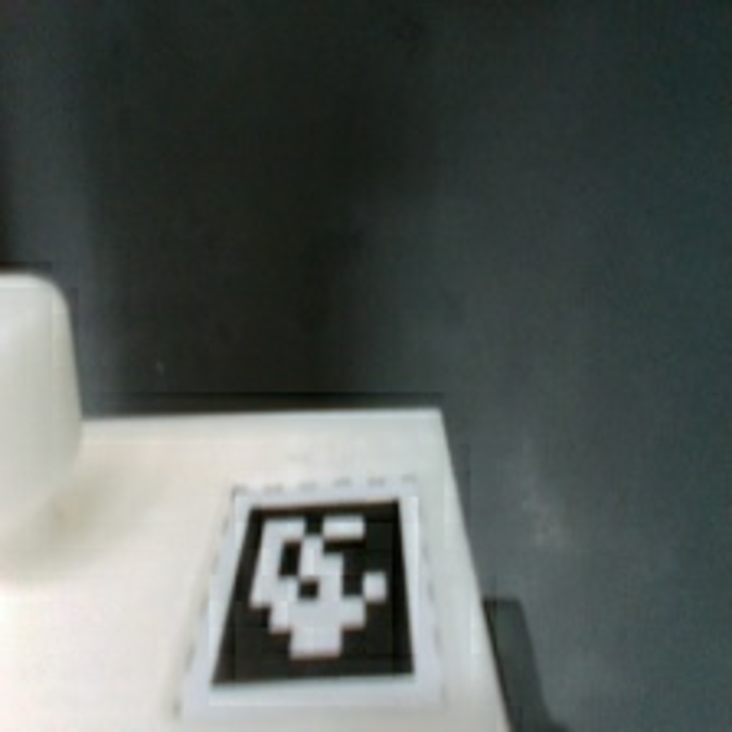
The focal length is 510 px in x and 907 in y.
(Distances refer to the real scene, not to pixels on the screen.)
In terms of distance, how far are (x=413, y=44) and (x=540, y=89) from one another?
1.20 inches

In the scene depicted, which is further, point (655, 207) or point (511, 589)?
point (511, 589)

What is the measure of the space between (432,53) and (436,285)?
31mm

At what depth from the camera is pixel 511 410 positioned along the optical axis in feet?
0.448

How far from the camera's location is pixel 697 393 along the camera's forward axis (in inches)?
5.33

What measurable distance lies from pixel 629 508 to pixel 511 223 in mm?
57

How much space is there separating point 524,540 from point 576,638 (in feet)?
0.082

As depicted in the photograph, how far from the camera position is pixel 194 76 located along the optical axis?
121 millimetres

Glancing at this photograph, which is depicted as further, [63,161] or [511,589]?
[511,589]

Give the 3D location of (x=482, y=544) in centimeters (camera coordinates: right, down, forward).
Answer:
(3.1, 2.9, 14.4)

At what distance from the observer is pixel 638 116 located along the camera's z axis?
0.122 m

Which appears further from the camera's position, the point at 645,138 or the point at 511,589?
the point at 511,589

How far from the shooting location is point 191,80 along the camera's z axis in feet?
0.397

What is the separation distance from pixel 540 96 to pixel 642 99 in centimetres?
2.4

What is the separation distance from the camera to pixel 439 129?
4.83 inches

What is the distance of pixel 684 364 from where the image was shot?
0.134 meters

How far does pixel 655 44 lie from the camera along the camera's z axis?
0.389ft

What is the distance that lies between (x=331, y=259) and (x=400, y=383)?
26mm

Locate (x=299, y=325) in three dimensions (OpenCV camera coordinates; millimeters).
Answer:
(-19, -5, 132)

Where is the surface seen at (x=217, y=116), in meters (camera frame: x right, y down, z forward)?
(-0.036, -0.033, 0.123)

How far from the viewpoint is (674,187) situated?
0.125 metres
